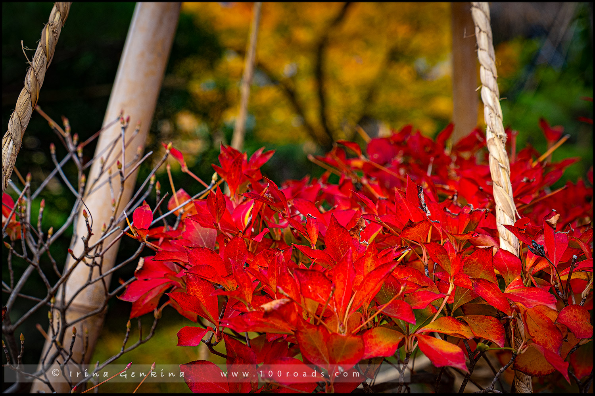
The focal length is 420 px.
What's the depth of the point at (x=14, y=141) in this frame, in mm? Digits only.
435
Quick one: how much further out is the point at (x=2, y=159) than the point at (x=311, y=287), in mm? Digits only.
77
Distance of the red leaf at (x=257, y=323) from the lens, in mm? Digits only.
340
